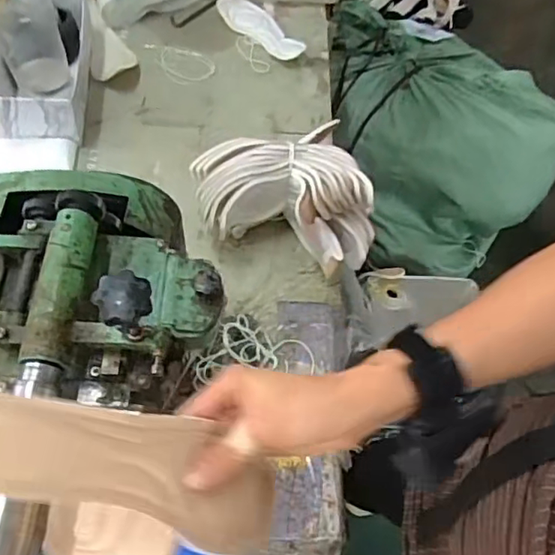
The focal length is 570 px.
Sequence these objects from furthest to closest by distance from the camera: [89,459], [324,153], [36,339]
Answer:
[324,153] > [36,339] > [89,459]

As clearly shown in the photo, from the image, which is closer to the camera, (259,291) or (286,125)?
(259,291)

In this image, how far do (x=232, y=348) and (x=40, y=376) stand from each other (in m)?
0.29

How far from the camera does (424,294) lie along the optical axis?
3.841 feet

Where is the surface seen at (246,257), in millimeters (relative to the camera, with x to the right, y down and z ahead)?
(-43, -27, 774)

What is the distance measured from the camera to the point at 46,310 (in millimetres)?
414

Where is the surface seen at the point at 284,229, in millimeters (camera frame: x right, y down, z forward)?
(10, -69, 811)

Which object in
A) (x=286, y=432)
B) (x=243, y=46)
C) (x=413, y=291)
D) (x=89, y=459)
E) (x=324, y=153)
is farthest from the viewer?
(x=413, y=291)

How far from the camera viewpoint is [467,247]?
138.7 centimetres

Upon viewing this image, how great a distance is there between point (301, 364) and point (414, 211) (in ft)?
2.43

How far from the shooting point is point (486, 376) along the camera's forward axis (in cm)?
37.2

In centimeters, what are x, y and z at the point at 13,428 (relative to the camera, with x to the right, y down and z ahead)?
(-13.3, 7.6, 27.9)

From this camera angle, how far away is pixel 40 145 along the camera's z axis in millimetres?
844

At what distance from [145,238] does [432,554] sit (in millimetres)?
394

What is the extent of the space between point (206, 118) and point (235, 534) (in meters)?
0.73

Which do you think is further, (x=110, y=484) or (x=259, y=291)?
(x=259, y=291)

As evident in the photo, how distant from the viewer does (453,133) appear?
1.19 m

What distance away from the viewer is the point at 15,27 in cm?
74.2

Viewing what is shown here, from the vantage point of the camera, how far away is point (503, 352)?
1.218 ft

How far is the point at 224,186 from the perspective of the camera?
2.310 feet

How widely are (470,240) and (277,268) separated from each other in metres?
0.77

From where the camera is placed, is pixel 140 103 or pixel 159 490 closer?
pixel 159 490

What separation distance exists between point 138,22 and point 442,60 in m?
0.65
